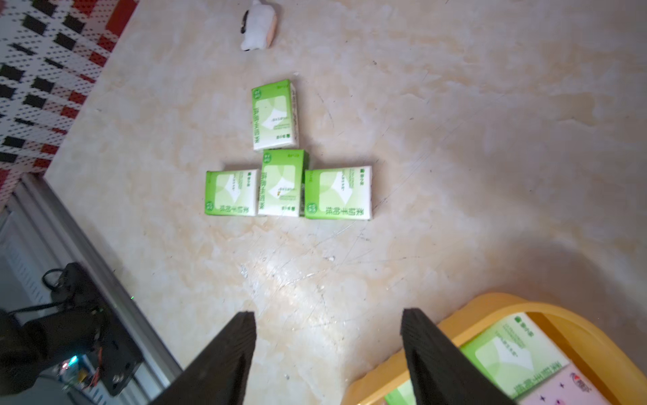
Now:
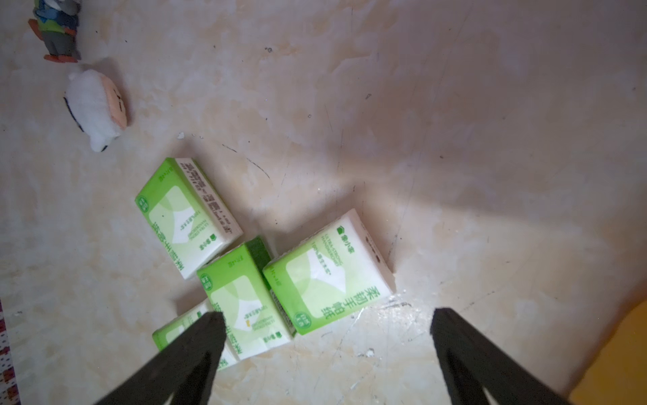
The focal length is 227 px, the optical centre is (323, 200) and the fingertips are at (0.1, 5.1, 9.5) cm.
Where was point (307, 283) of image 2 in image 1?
[327, 188]
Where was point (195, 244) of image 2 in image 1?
[275, 133]
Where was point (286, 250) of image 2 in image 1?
[322, 168]
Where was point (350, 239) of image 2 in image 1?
[364, 178]
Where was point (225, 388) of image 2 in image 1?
[222, 237]
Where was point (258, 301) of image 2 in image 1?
[293, 184]
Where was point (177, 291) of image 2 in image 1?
[232, 159]
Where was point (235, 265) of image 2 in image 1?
[291, 157]
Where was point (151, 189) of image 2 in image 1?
[267, 89]
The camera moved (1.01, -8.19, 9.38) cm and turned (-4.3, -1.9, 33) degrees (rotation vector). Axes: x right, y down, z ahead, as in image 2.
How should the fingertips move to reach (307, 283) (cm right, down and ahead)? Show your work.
Match in image 1: (327, 188)
Lens distortion: small
Without the rotation = (327, 188) rotated by (4.3, 1.9, -33) degrees = (322, 169)
Parallax in y = 169 - 283 = -114 px
Pixels from centre = 169 - 200 = -31 px
Depth = (focal length · move down - pixels from centre · move ahead) / parallax = (227 · (-8.19) - (-31) · 9.38) / (-114) = (-1859.13 - (-290.78)) / (-114) = -1568.35 / (-114) = 13.8 cm
Right of the camera ≈ -0.9 cm
Down from the camera ≈ 4.7 cm
Offset = (right, down, depth) - fingertips = (-0.9, 4.7, 13.8) - (0.1, 5.1, 9.5) = (-1.0, -0.4, 4.3) cm
Between the fingers? no
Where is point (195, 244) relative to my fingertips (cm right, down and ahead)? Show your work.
Match in image 1: (275, 133)
Lens distortion: small, but non-square pixels can throw off triangulation
Depth by eye ≈ 16.9 cm
Right of the camera ≈ -9.5 cm
Down from the camera ≈ 3.1 cm
Offset = (right, down, depth) - fingertips = (-9.5, 3.1, 16.9) - (0.1, 5.1, 9.5) = (-9.6, -2.0, 7.4) cm
Between the fingers? no
